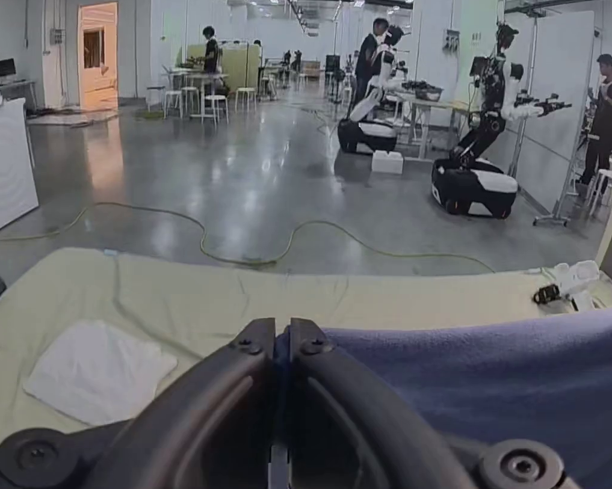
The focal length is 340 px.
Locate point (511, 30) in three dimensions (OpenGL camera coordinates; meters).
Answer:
(1.624, 1.536, -1.941)

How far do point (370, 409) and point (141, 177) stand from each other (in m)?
3.217

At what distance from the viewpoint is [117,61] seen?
17.731 feet

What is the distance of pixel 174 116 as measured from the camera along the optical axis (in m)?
5.099

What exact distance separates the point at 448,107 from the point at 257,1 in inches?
191.95

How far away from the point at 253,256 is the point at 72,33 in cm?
683.3

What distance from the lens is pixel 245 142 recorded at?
13.280 feet

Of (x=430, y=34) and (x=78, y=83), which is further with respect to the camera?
(x=78, y=83)

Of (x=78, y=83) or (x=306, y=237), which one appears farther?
(x=78, y=83)

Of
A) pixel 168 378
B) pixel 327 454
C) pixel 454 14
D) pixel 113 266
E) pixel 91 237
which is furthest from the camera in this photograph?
pixel 454 14

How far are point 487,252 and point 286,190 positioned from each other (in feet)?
5.339

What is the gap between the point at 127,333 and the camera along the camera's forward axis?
0.709 meters

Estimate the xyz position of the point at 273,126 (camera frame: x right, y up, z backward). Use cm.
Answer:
(-47.1, 171.4, -474.5)

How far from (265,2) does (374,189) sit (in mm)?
5252

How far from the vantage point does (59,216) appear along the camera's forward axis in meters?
2.049

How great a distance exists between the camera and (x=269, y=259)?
6.195ft

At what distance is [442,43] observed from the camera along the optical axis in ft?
15.374

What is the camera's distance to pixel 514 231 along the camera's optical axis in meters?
2.360

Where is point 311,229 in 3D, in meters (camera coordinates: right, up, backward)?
(0.036, 0.097, -2.242)

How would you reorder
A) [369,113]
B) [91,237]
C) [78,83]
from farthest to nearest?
[78,83]
[369,113]
[91,237]

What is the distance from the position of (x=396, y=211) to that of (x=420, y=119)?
2.215 metres

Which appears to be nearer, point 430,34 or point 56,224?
point 56,224

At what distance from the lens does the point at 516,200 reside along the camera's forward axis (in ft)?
9.508
